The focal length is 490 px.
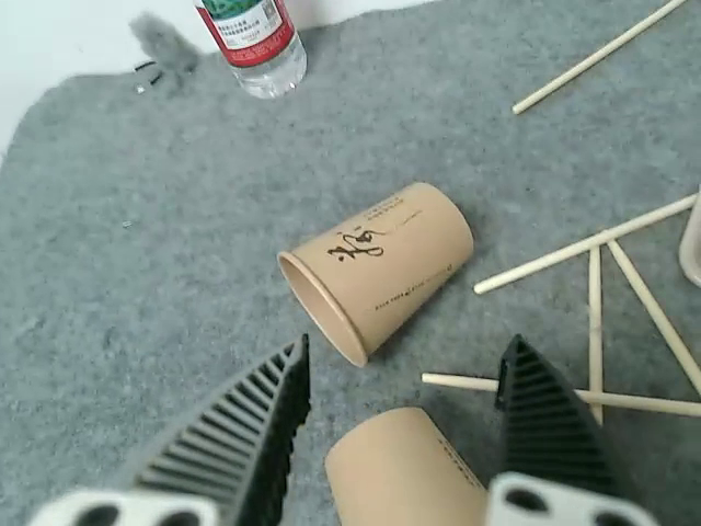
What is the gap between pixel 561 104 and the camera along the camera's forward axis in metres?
0.33

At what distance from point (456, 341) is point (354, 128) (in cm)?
19.1

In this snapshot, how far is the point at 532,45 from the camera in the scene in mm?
370

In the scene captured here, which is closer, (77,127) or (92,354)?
(92,354)

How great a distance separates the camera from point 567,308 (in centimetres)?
26.3

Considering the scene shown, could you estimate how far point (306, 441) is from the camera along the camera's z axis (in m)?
0.27

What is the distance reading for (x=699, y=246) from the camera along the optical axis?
0.26m

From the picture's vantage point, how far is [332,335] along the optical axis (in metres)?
0.28

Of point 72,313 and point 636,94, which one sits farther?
point 72,313

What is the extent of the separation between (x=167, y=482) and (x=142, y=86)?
1.668 feet

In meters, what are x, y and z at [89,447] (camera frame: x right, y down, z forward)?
(-0.160, 0.113, 0.306)

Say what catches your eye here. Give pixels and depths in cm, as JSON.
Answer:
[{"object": "tipped paper cup", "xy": [378, 270], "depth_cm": 24.2}]

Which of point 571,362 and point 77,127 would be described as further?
point 77,127

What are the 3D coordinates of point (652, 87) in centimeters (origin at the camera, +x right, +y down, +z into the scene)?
(19.5, -11.4, 31.9)

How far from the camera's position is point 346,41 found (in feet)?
1.45

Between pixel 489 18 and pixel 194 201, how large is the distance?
0.28 m

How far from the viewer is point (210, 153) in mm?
416

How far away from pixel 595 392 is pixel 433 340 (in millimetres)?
83
